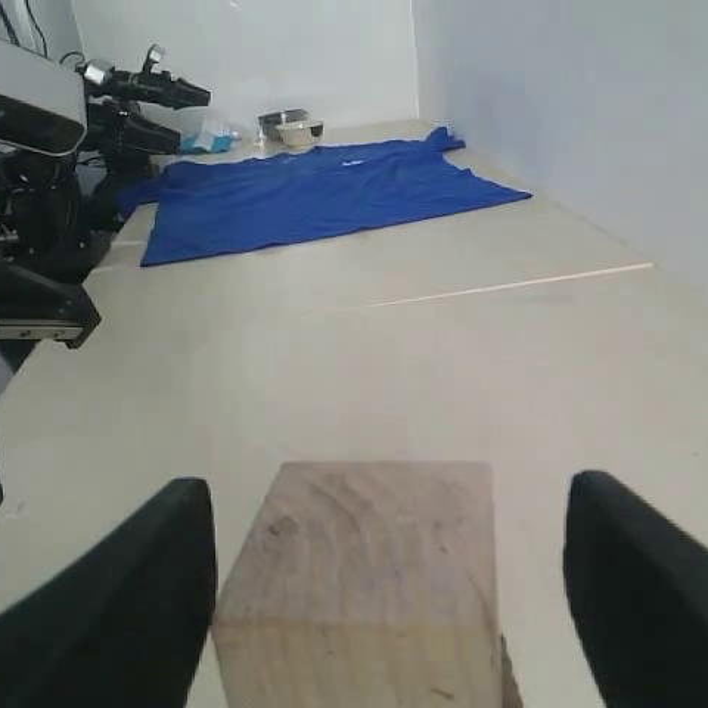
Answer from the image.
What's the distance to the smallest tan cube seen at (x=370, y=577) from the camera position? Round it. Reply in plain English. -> The photo places the smallest tan cube seen at (x=370, y=577) at a depth of 0.10 meters.
